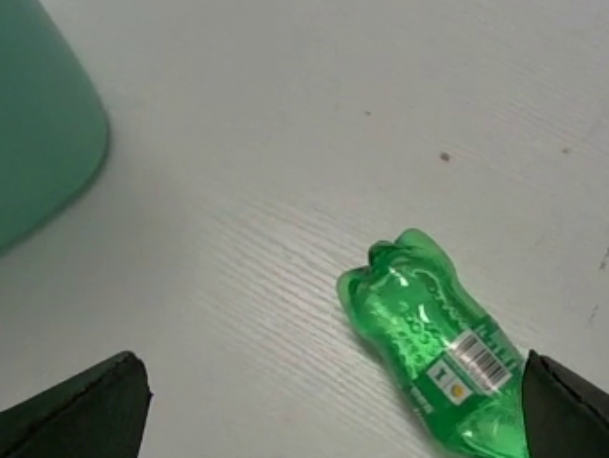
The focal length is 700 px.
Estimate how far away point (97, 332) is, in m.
0.407
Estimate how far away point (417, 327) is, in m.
0.345
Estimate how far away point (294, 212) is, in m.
0.419
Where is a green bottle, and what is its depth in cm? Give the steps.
Position in the image: (456, 366)
Edges: (415, 409), (509, 341)
Span in pixels = √((509 − 415)² + (409 − 341)²) = 116 px
Real span ≈ 5.7 cm
Depth = focal length × real span ÷ span in pixels = 700 × 5.7 ÷ 116 = 34.4 cm
